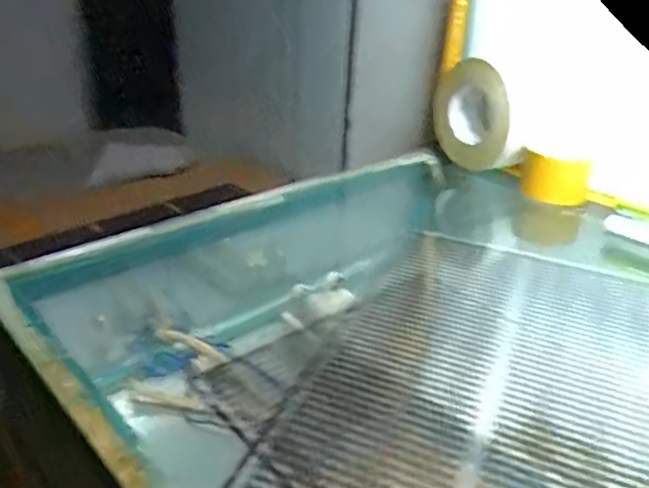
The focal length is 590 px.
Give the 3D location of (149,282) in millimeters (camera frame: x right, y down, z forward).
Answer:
(-189, 41, 641)

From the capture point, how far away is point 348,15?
106.0 centimetres

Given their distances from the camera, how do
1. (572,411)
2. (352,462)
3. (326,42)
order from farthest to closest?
(326,42), (572,411), (352,462)

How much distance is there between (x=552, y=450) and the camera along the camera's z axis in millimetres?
355

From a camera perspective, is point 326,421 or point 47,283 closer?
point 326,421

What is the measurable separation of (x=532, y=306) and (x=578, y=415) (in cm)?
12.6

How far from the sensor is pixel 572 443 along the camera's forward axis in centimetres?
36.3

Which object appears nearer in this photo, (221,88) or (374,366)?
(374,366)

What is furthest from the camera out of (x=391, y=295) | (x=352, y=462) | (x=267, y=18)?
(x=267, y=18)

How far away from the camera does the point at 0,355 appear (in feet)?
1.504

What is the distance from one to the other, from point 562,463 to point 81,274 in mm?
432

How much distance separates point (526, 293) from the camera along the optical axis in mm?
516

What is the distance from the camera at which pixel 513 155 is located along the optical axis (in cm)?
75.4

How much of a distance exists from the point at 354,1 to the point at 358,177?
439mm

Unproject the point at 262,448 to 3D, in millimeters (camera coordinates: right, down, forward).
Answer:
(-36, 120, 347)

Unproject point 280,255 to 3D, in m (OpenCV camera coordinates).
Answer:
(-0.058, 0.015, 0.783)

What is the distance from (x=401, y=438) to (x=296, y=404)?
6.8 cm

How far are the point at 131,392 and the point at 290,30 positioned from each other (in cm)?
68.0

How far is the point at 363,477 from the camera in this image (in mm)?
332

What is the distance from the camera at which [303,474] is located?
1.088 feet

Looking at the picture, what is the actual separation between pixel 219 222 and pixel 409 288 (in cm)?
24.7

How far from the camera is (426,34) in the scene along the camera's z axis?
109.5 centimetres

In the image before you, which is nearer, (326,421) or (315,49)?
(326,421)
